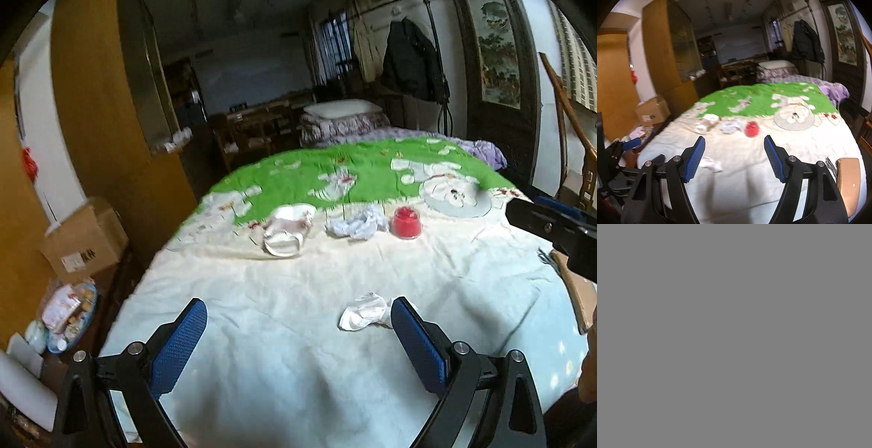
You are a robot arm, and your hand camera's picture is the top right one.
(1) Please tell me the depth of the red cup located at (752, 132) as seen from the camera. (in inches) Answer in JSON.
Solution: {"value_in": 13.0}
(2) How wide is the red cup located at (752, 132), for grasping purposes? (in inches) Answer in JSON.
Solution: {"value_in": 1.9}
